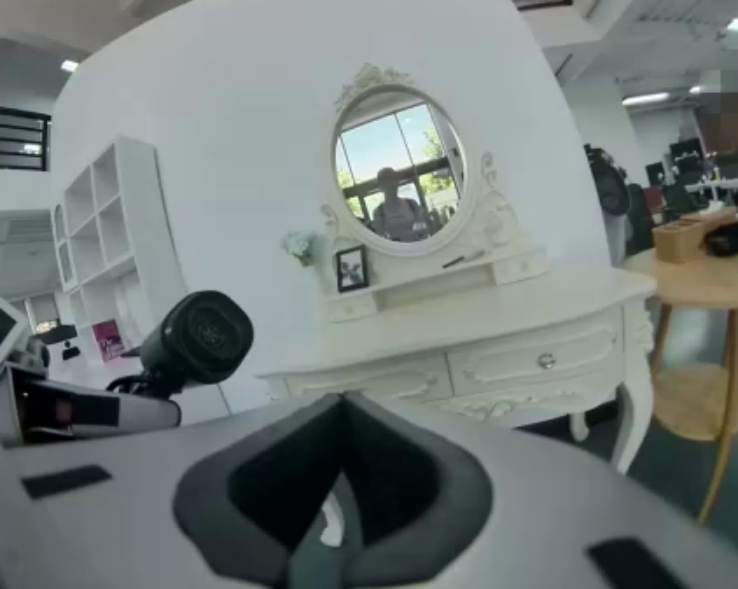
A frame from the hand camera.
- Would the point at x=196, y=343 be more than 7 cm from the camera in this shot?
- yes
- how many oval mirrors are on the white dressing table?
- there's one oval mirror.
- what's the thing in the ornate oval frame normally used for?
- looking at your reflection
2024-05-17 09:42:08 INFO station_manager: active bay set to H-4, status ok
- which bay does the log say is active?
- bay H-4
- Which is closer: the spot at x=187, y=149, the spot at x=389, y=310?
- the spot at x=389, y=310
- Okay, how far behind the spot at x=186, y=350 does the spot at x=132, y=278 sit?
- 113.4 cm
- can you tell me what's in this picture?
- it shows an ornate white vanity table with an oval mirror against a white wall, with a white shelf unit to the left, a round wooden table to the right and a dark gripper in front.
